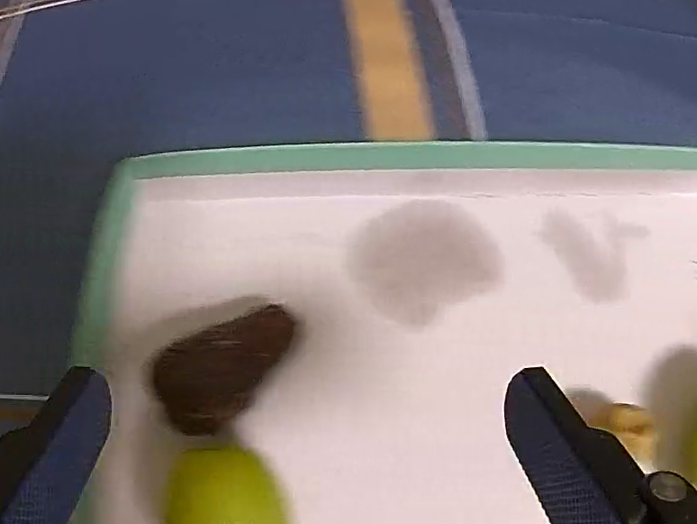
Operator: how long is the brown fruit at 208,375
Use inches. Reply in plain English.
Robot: At full length, the brown fruit at 208,375 measures close to 1.8 inches.
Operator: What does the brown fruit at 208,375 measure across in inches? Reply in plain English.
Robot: The brown fruit at 208,375 is roughly 1.1 inches across.
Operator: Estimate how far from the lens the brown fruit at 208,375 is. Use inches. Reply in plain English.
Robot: The distance between the camera and the brown fruit at 208,375 comes out to 6.5 inches.
